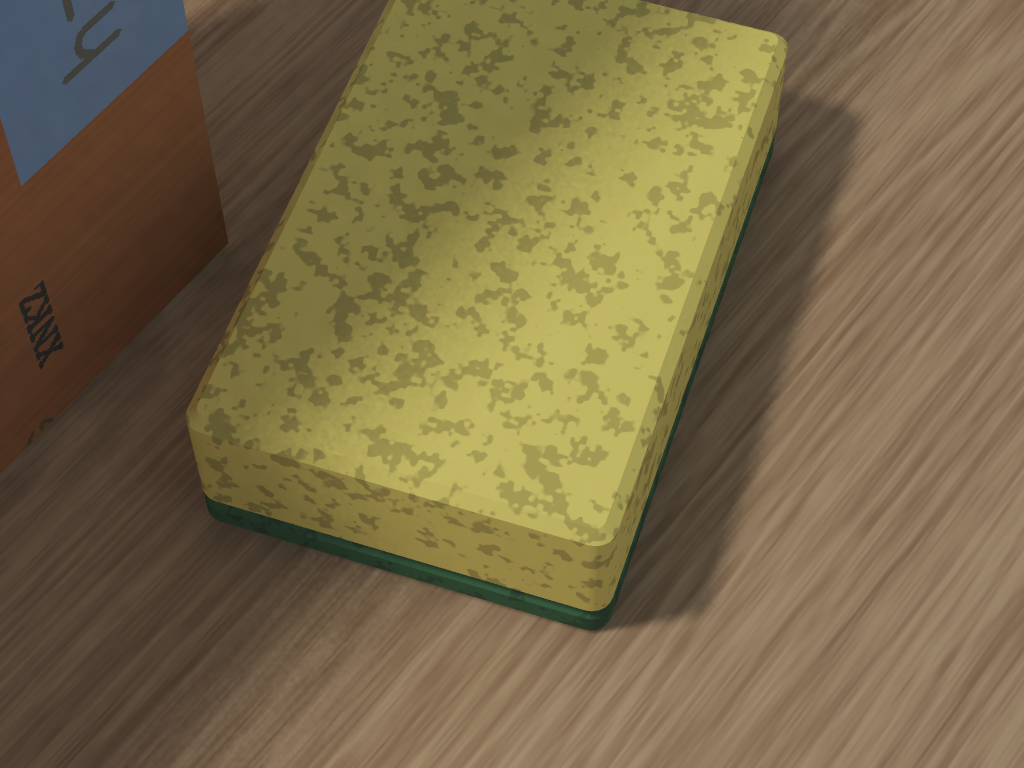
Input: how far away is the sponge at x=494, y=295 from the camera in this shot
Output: 37.0 centimetres
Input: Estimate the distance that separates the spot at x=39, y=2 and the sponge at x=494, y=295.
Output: 9.0 centimetres
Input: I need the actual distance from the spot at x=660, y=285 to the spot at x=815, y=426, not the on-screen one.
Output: 4.4 centimetres
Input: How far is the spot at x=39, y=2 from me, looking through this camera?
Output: 32.8 centimetres
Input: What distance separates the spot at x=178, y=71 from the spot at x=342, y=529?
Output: 8.2 centimetres
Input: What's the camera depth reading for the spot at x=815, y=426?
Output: 39.4 centimetres
